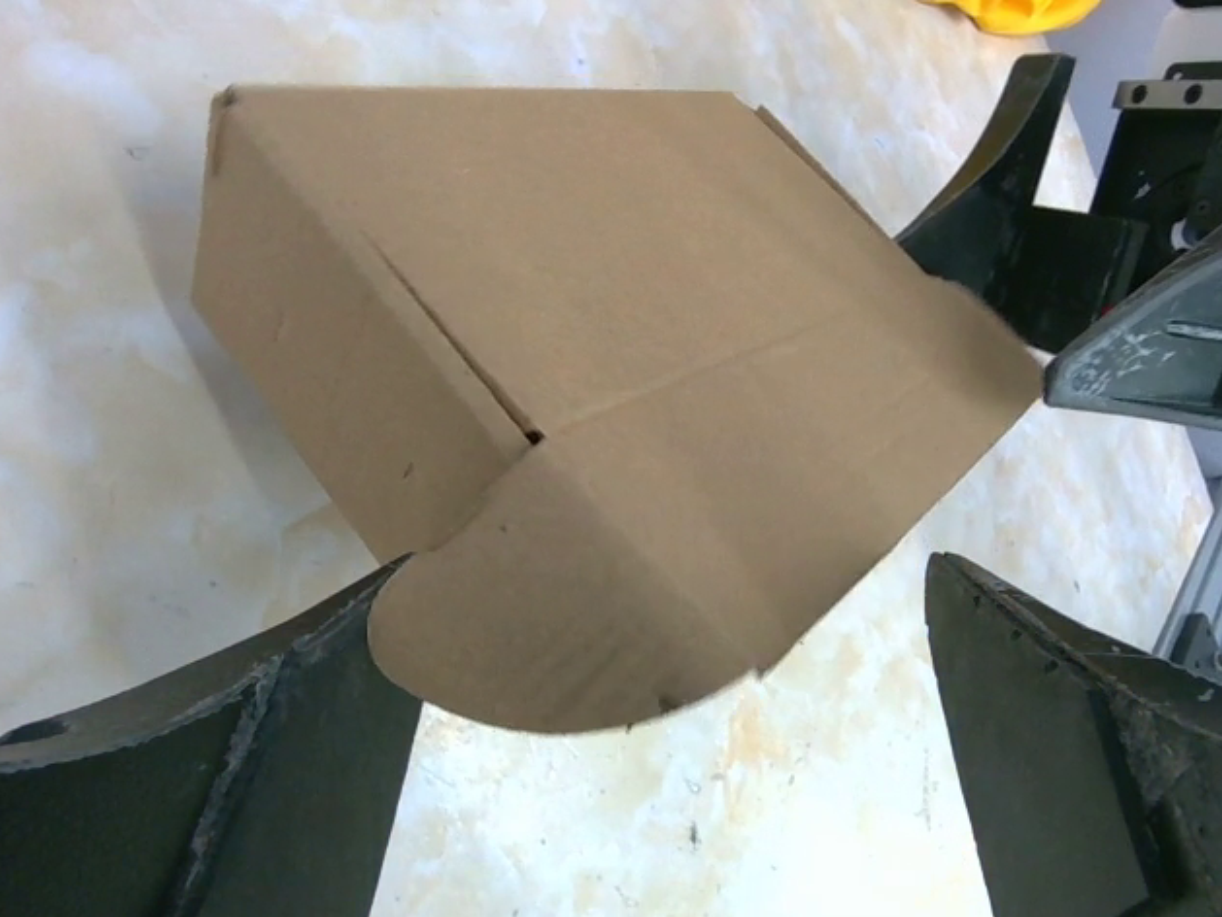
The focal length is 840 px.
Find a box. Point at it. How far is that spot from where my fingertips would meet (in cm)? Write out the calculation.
Where the fingertips would meet: at (679, 575), depth ≈ 14.9 cm
Box: at (634, 389), depth ≈ 14.7 cm
Forward = object depth − fingertip depth = 14.7 − 14.9 = -0.2 cm
Right of the fingertips ≈ -0.8 cm
Down from the fingertips ≈ -3.3 cm
Straight-line distance = √(forward² + right² + down²) = √((-0.2)² + (-0.8)² + (-3.3)²) = 3.4 cm
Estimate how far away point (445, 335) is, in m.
0.137
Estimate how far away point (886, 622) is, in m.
0.350
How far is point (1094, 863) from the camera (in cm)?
8.8
